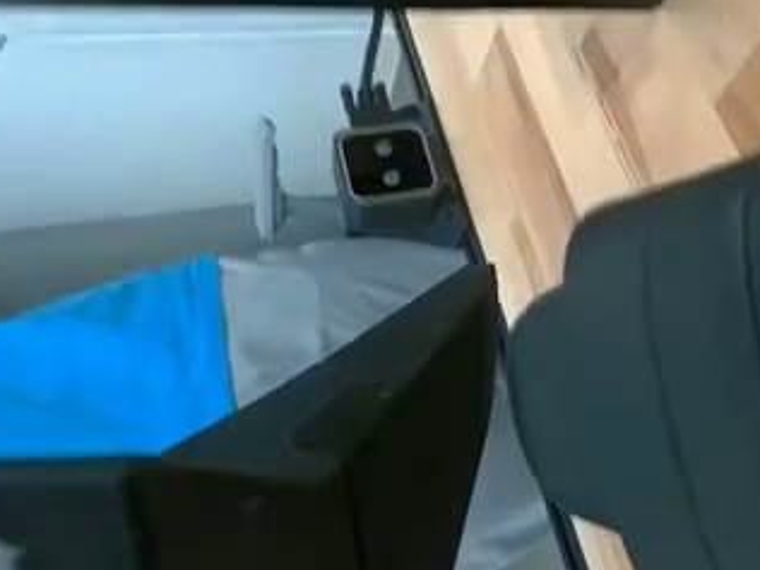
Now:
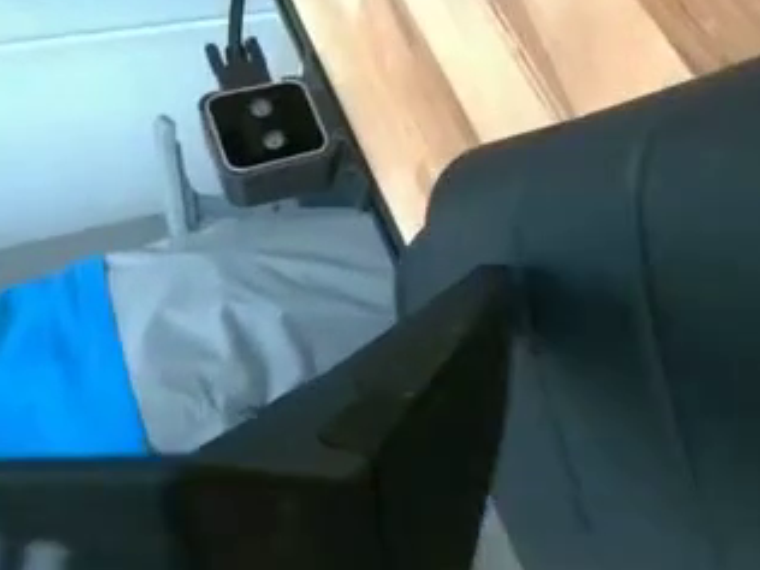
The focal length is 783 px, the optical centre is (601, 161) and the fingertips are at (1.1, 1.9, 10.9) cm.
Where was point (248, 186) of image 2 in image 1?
[364, 214]
